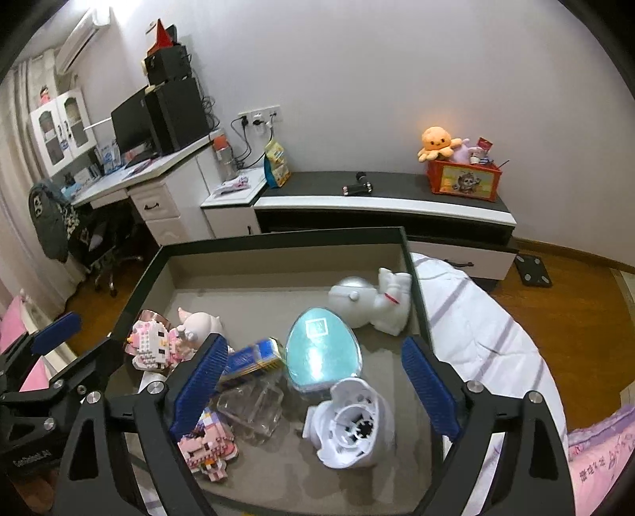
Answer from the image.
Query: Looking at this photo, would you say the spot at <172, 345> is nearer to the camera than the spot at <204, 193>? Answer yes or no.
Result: Yes
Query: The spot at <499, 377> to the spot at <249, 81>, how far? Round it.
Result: 138 centimetres
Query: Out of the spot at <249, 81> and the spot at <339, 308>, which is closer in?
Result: The spot at <339, 308>
